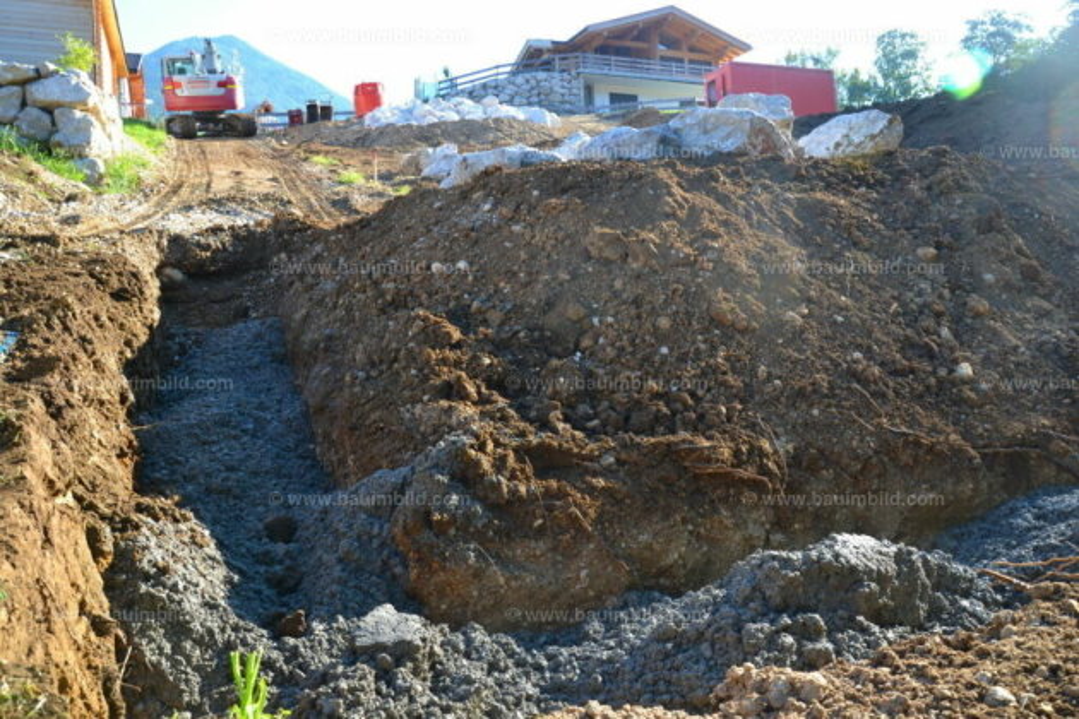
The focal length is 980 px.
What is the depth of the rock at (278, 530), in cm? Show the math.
Endpoints: (263, 528), (298, 528)
Real span ~ 18.6 cm
Apparent span = 298 - 263 = 35 px
Distance from the camera = focal length * real span / apparent span = 980 * 18.6 / 35 = 520.8 cm
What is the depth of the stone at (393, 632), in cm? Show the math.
Endpoints: (352, 630), (426, 630)
Real span ~ 31.9 cm
Apparent span = 426 - 352 = 74 px
Distance from the camera = focal length * real span / apparent span = 980 * 31.9 / 74 = 422.5 cm
